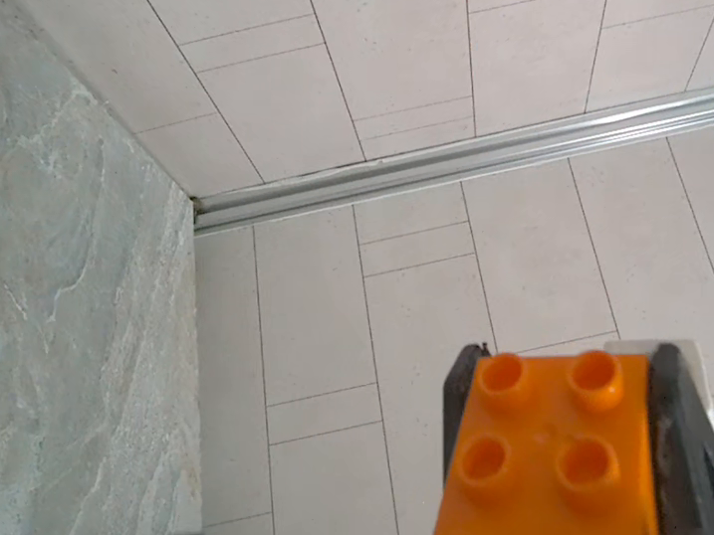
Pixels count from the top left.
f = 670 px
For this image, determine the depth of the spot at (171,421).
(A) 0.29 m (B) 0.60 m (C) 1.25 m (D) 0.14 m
(B) 0.60 m
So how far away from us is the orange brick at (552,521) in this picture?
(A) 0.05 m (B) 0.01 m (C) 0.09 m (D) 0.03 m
(C) 0.09 m
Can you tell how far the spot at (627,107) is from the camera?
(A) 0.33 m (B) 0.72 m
(B) 0.72 m
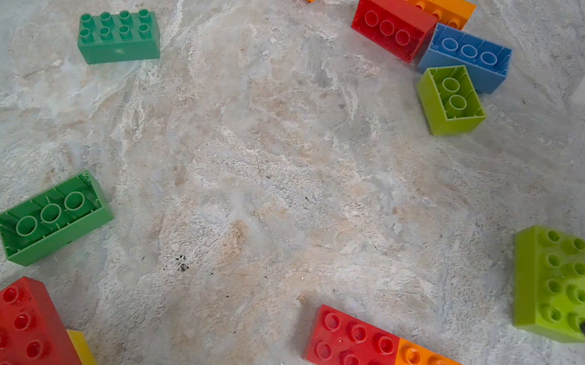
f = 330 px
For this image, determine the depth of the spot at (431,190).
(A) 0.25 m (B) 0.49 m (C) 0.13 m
(A) 0.25 m
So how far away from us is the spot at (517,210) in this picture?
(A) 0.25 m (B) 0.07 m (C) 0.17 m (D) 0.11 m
(A) 0.25 m
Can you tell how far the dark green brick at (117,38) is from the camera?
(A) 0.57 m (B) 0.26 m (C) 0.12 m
(B) 0.26 m
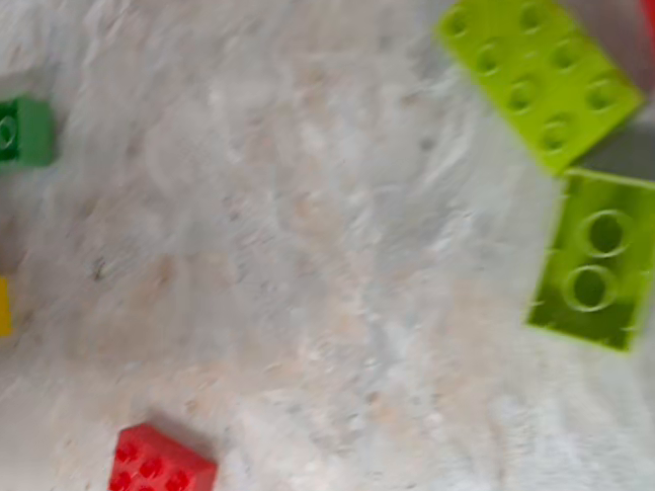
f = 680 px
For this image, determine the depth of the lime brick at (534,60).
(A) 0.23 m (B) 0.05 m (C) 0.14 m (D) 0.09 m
(A) 0.23 m
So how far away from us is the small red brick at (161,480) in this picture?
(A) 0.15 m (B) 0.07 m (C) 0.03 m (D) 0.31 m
(D) 0.31 m
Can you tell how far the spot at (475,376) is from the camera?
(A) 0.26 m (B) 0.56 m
(A) 0.26 m
